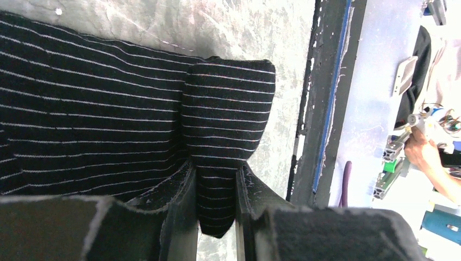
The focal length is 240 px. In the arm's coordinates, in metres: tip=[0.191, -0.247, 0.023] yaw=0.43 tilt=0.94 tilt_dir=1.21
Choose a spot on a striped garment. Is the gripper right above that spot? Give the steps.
Striped garment: pixel (119, 108)
Spot straight below the gripper: (209, 154)
Offset right in the image ≈ -0.055 m
Offset up in the image ≈ 0.038 m
Image right, in the arm's axes = (cos(yaw), sin(yaw)) = (cos(0.43), sin(0.43)) = (0.909, 0.417)
Image up, in the arm's axes = (-sin(yaw), cos(yaw)) = (-0.417, 0.909)
Move = offset right × image right + offset up × image up = -0.055 × (0.909, 0.417) + 0.038 × (-0.417, 0.909) = (-0.066, 0.012) m
New position = tip + move = (0.191, -0.247) + (-0.066, 0.012) = (0.125, -0.235) m
Length of the move = √((-0.066)² + 0.012²) = 0.067 m
Lined up (within 0.02 m)? 0.067 ≥ 0.02, so no
